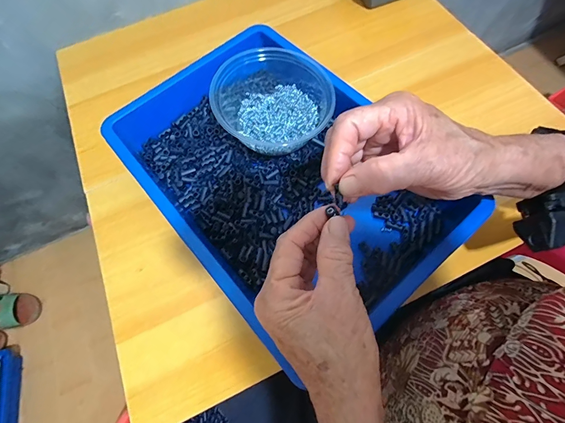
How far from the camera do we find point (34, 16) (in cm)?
51.6

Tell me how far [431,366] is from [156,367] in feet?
0.883

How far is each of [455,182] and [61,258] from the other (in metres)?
1.003

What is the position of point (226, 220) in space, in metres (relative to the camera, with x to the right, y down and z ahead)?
(-0.062, 0.010, 0.365)

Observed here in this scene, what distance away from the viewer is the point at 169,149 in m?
0.405

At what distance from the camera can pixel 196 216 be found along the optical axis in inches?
14.70

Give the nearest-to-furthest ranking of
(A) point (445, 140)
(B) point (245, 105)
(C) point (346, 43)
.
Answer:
(A) point (445, 140), (B) point (245, 105), (C) point (346, 43)

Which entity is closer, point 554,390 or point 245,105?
point 554,390

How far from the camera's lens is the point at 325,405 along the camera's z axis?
0.180 metres

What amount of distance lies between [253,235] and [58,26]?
48.9 cm

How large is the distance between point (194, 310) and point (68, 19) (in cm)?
51.2

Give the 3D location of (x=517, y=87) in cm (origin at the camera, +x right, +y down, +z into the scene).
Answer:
(31.9, -16.9, 41.0)

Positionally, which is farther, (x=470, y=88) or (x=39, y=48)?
(x=39, y=48)

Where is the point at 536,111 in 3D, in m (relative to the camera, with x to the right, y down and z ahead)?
(0.332, -0.131, 0.393)

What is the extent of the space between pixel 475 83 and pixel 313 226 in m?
0.379

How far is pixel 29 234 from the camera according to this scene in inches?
35.59

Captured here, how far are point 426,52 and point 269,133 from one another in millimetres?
275

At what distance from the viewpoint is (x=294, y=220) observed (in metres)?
0.367

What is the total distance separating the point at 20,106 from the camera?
60.5 centimetres

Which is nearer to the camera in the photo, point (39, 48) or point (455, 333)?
point (455, 333)

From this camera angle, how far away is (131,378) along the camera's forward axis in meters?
0.332

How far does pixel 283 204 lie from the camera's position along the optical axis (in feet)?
1.218

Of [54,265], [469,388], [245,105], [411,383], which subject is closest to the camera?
[469,388]
